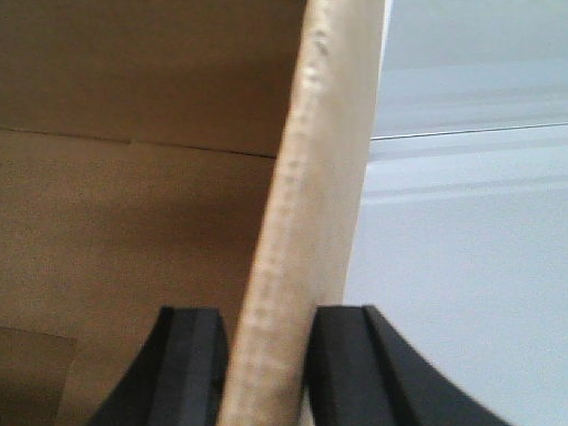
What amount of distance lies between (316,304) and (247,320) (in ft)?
0.082

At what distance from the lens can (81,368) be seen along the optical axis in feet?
1.085

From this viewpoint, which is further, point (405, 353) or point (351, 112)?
point (351, 112)

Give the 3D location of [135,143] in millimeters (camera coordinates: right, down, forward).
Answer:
(-98, -46, 356)

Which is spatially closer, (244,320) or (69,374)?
(244,320)

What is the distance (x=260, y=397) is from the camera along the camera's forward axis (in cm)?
7.9

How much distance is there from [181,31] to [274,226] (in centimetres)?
15.3

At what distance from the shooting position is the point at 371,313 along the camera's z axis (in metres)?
0.100

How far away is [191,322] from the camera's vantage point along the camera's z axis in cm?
9.7

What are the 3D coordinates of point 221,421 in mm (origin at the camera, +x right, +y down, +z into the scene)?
(-9, 29, 77)

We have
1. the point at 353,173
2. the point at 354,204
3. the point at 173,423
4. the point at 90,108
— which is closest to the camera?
the point at 173,423

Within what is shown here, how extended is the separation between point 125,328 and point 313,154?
10.81 inches

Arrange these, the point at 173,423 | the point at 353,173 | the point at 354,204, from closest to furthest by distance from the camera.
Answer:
the point at 173,423, the point at 353,173, the point at 354,204

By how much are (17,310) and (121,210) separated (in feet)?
0.283

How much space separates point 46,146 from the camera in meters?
0.361

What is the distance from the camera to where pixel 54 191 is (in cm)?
34.9

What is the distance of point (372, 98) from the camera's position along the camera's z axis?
0.659 feet

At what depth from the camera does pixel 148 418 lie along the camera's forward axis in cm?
7.5

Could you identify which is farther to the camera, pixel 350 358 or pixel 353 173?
pixel 353 173

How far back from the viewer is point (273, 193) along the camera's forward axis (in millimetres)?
87

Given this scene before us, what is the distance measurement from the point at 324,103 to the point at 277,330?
38 mm

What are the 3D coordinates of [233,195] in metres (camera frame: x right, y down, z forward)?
(-0.034, -0.012, 0.367)
